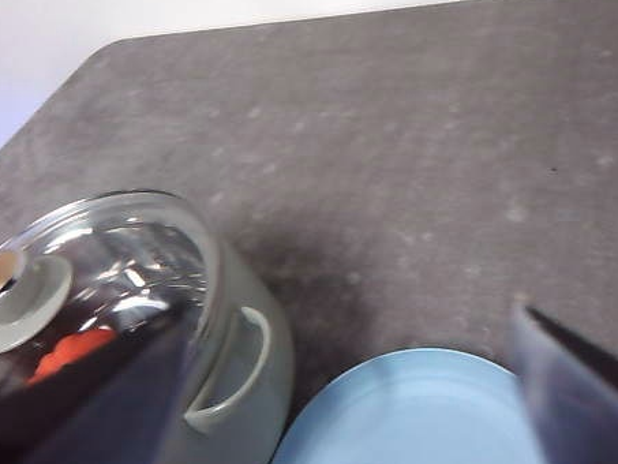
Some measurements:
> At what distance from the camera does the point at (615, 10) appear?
Approximately 0.614 m
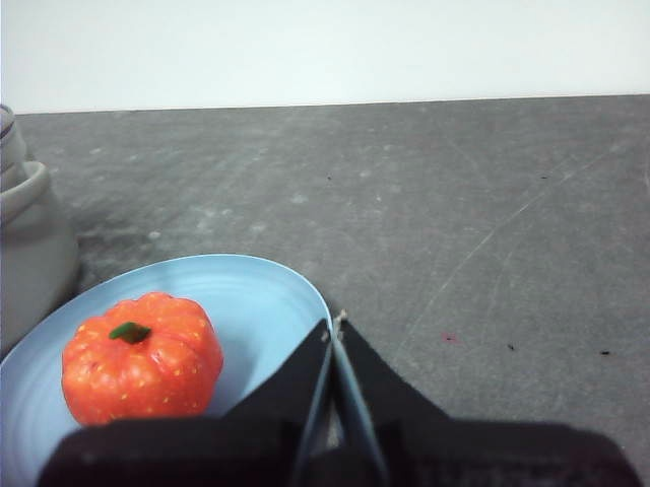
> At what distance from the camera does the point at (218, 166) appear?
Approximately 0.575 m
